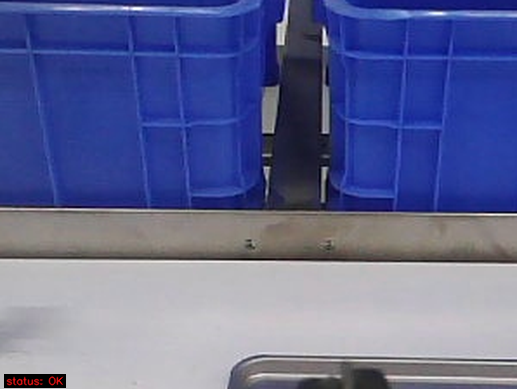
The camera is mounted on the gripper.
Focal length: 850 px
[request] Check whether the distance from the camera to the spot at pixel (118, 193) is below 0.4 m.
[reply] no
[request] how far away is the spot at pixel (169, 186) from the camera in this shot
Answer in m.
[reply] 0.607
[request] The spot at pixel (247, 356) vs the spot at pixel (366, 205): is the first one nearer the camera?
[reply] yes
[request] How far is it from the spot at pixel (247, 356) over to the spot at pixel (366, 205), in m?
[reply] 0.161
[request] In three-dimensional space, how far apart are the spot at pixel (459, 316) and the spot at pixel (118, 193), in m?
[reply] 0.251
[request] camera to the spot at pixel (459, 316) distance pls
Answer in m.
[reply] 0.529
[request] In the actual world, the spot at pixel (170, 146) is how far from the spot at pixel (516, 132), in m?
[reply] 0.235
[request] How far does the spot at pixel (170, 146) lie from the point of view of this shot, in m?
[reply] 0.590
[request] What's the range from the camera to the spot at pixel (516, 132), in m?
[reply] 0.566
